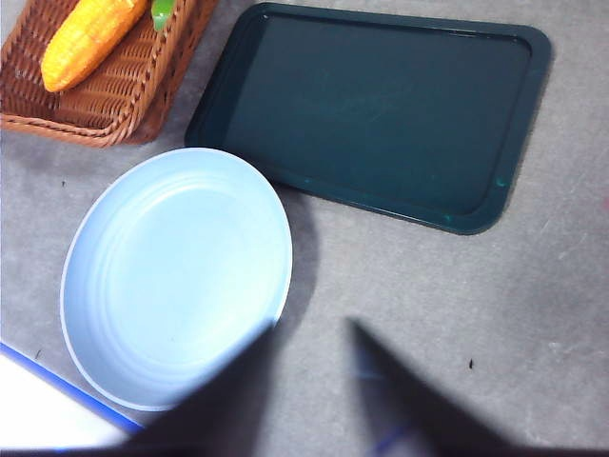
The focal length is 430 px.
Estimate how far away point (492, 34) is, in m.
0.32
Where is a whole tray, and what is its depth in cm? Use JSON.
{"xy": [381, 109], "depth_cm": 32.8}
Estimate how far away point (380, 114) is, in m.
0.33
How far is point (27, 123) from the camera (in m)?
0.36
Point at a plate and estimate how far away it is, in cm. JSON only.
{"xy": [176, 276], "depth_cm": 34.5}
